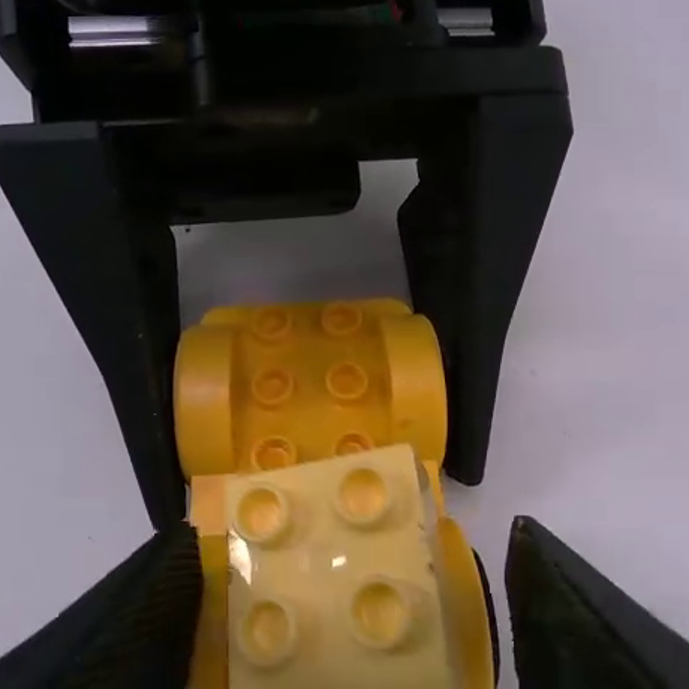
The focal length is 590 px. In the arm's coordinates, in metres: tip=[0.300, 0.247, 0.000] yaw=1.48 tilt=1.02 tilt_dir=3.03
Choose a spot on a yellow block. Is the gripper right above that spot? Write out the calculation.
Yellow block: pixel (280, 385)
Going straight down, the gripper lands at: (352, 551)
Offset right in the image ~ -0.014 m
Offset up in the image ~ 0.036 m
Image right, in the arm's axes = (cos(yaw), sin(yaw)) = (cos(1.48), sin(1.48)) = (0.091, 0.996)
Image up, in the arm's axes = (-sin(yaw), cos(yaw)) = (-0.996, 0.091)
Move = offset right * image right + offset up * image up = -0.014 * (0.091, 0.996) + 0.036 * (-0.996, 0.091) = (-0.037, -0.011) m
Target = tip + move = (0.300, 0.247) + (-0.037, -0.011) = (0.263, 0.236) m
Distance to move = sqrt((-0.037)**2 + (-0.011)**2) = 0.039 m
Lined up (within 0.02 m)? 0.039 >= 0.02, so no
